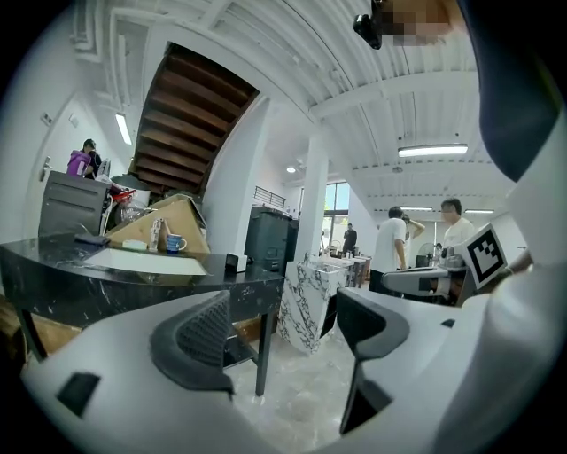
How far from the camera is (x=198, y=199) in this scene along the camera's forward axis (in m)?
1.587

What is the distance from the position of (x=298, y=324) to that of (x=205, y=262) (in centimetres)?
100.1

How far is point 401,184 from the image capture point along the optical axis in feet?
9.269

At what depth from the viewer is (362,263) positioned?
2.673 meters

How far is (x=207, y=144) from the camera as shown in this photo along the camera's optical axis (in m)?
1.680

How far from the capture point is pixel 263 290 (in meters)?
0.472

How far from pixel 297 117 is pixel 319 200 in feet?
3.846

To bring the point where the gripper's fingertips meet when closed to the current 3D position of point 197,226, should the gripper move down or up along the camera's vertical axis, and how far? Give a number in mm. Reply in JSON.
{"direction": "up", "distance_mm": 55}

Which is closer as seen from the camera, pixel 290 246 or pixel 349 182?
pixel 290 246

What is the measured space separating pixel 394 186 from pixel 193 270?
14.784 feet

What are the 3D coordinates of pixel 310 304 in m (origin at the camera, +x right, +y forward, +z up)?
(0.226, 1.010, -0.649)

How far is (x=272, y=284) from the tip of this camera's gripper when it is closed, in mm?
435

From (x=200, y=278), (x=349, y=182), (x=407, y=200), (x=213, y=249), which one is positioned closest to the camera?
(x=200, y=278)

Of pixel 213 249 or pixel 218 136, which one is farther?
pixel 218 136

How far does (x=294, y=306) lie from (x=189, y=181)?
2.493 meters

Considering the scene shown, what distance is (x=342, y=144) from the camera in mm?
2132

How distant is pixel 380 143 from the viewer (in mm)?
1817

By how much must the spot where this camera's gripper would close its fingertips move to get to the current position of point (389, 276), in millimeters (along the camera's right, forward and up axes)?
(158, 60, -24)

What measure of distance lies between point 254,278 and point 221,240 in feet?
3.441

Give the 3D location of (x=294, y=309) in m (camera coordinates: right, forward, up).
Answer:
(0.102, 1.109, -0.755)

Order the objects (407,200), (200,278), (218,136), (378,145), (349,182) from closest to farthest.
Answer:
(200,278) < (218,136) < (378,145) < (349,182) < (407,200)

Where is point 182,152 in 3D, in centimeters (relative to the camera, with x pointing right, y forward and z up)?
(-155.8, 162.8, 114.8)

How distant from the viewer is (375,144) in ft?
6.174

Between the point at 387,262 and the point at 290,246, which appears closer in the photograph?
the point at 387,262

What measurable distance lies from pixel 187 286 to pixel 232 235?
91.8cm

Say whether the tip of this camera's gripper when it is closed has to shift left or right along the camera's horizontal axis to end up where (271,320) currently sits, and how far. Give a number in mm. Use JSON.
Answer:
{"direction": "left", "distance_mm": 59}

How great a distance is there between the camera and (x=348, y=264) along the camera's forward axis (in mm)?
1904
